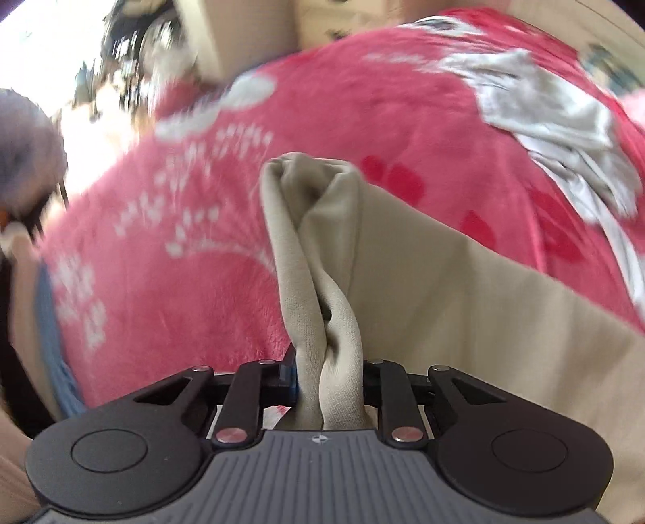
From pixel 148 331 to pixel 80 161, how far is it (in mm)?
1704

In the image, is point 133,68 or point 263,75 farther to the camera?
point 133,68

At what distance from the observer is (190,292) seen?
0.221 metres

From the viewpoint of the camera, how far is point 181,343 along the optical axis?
0.671ft

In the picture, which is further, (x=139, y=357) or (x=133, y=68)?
(x=133, y=68)

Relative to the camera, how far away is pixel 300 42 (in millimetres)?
1071

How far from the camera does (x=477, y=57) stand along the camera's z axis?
1.066ft

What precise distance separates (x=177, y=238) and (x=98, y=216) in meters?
0.132

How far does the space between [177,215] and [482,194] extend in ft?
0.957

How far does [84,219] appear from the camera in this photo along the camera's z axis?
0.876 feet

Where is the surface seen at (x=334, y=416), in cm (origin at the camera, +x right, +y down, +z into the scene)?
(0.4, 4.1, 8.2)

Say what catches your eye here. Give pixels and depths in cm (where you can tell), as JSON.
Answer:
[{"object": "pink blanket", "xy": [194, 210], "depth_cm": 25.6}, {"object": "beige garment", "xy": [423, 290]}]

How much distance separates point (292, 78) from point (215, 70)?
1132 millimetres

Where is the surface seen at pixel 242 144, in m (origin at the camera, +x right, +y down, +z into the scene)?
(-0.085, -0.144, 0.292)

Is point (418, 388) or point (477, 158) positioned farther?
point (477, 158)

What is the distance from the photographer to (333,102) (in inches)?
12.63

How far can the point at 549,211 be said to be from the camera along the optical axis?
24.0 cm

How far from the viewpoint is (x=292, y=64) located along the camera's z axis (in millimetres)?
374
